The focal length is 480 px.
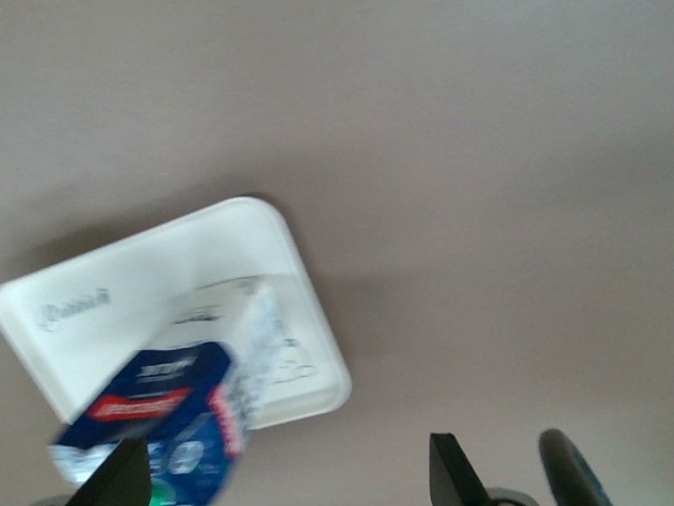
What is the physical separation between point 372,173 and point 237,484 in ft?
1.226

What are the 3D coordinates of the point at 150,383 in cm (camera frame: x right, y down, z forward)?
(-11.2, 7.9, 27.8)

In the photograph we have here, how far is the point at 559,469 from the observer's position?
0.369ft

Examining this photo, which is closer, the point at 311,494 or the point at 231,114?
the point at 231,114

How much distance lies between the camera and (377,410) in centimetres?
46.2

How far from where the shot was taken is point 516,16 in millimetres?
335

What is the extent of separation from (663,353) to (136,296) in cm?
46.8

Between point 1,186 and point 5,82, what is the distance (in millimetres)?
90

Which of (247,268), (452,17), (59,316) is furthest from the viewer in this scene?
(59,316)

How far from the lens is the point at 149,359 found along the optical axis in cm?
31.1

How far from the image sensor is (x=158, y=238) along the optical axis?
1.340ft

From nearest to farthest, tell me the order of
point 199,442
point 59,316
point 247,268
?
point 199,442, point 247,268, point 59,316

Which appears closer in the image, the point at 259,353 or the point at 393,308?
the point at 259,353

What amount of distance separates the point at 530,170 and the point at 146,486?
0.337m

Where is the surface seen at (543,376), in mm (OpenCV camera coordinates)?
(187, 112, 431)

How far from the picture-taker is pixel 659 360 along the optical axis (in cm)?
41.5

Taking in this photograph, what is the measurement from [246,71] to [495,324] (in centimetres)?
29.4

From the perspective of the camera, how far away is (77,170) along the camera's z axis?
402 mm

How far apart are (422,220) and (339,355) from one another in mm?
148

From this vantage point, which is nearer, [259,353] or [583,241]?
[259,353]

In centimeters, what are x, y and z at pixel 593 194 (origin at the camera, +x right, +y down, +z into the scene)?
(19.7, -4.5, 37.2)

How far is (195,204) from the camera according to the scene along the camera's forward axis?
0.404 metres

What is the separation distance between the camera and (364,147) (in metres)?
0.375
